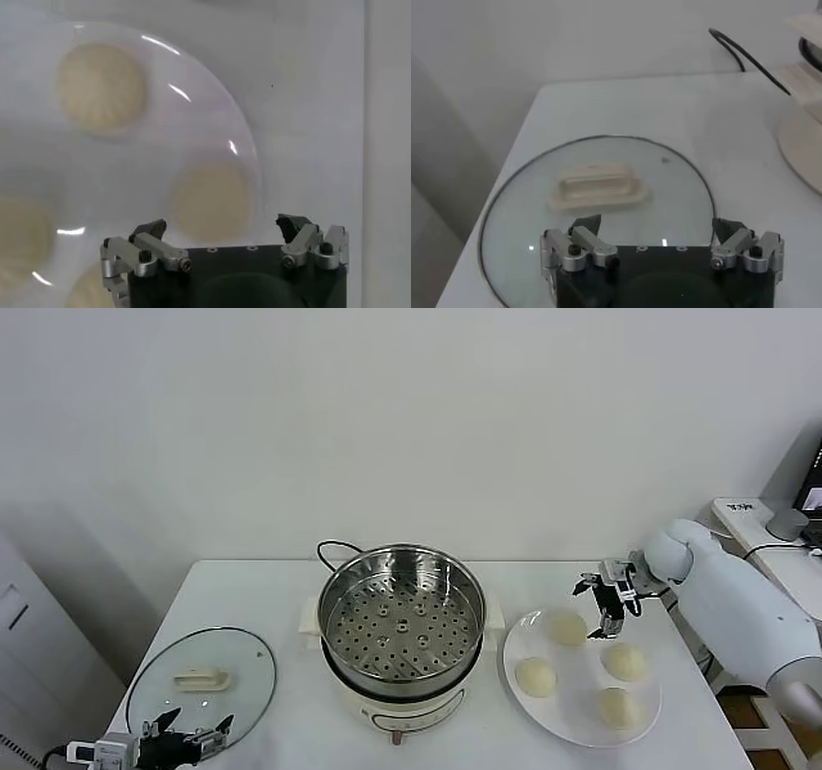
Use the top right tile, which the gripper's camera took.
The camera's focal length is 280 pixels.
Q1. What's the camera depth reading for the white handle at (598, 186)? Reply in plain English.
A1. The photo places the white handle at (598, 186) at a depth of 12.3 inches.

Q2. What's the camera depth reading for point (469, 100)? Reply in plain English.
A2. The photo places point (469, 100) at a depth of 24.9 inches.

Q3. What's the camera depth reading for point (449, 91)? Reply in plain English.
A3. The photo places point (449, 91) at a depth of 24.3 inches.

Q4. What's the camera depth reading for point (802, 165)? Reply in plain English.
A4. The photo places point (802, 165) at a depth of 13.5 inches.

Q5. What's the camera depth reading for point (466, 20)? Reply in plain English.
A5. The photo places point (466, 20) at a depth of 20.9 inches.

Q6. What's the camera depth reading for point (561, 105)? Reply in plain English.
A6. The photo places point (561, 105) at a depth of 21.2 inches.

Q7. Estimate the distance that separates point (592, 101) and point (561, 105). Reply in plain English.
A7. Going straight from point (592, 101) to point (561, 105) covers 2.3 inches.

